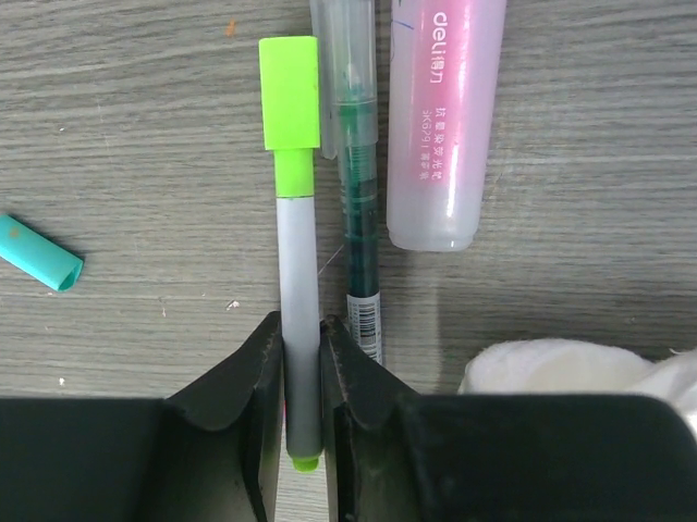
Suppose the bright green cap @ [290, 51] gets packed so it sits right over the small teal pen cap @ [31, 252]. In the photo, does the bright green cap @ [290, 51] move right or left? Left
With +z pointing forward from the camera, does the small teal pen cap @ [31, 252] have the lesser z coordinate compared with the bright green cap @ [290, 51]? No
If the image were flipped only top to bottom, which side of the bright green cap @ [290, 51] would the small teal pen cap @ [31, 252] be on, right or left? Left
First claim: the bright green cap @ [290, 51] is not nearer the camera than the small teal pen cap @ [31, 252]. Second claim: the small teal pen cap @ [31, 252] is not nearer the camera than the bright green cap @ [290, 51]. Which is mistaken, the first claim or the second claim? The first claim
